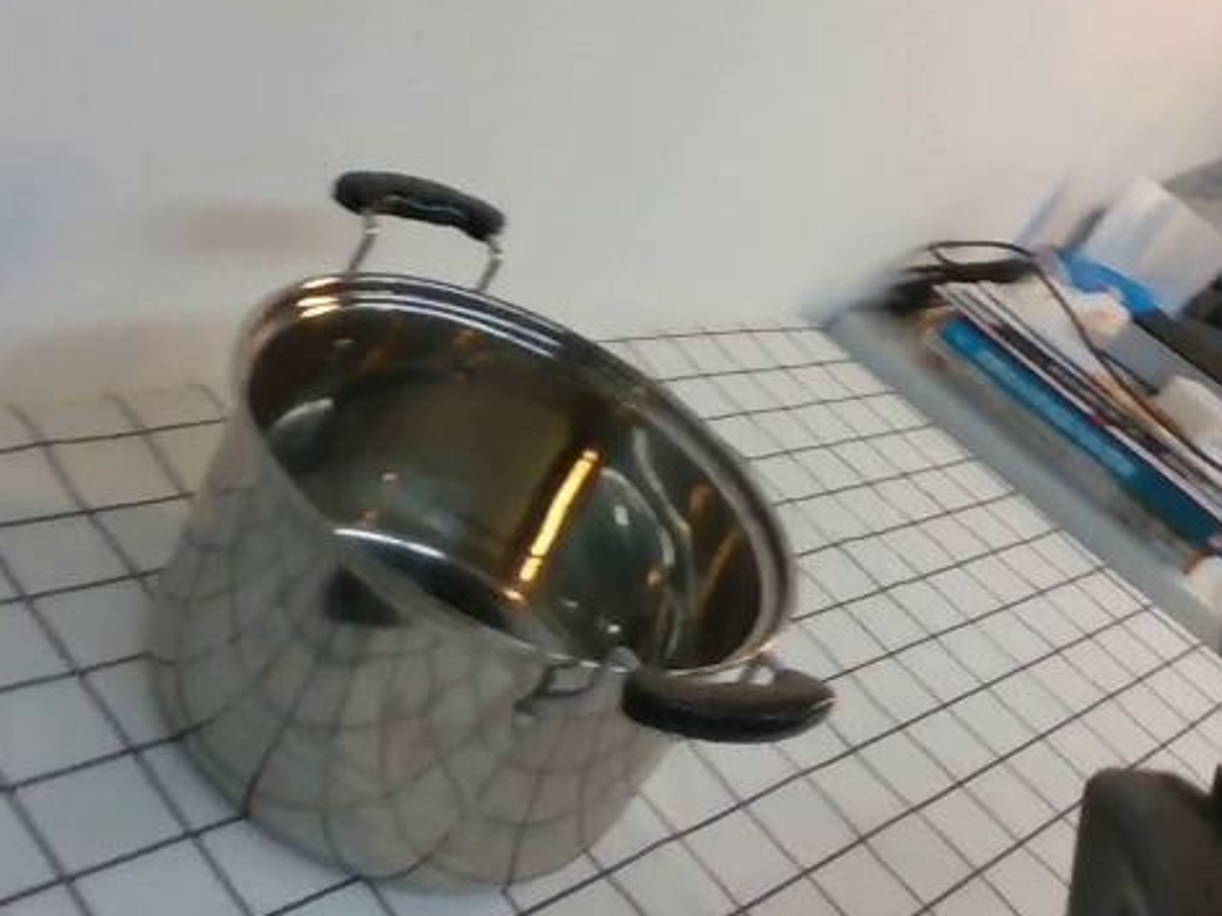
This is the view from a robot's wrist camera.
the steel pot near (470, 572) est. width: 23.4 centimeters
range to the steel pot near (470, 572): 66.8 centimeters
